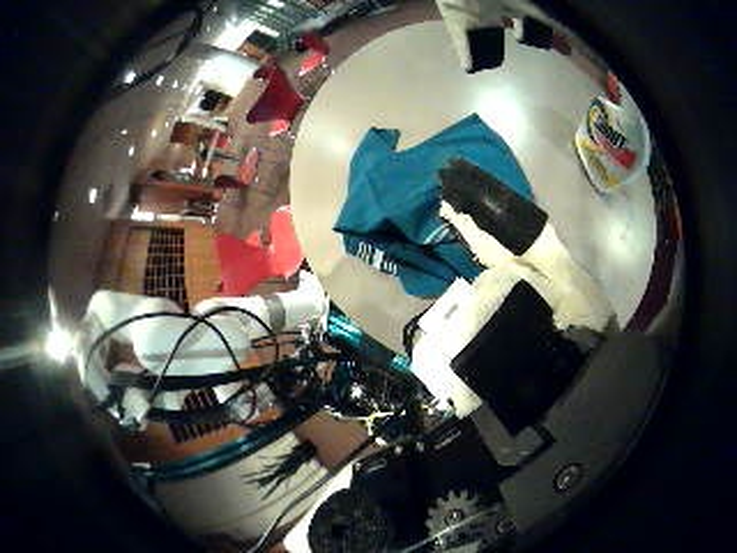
Point to the cloth, then give the depth in m. (411, 197), 0.170 metres
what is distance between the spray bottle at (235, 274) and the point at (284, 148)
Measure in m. This photo doesn't show any spray bottle.
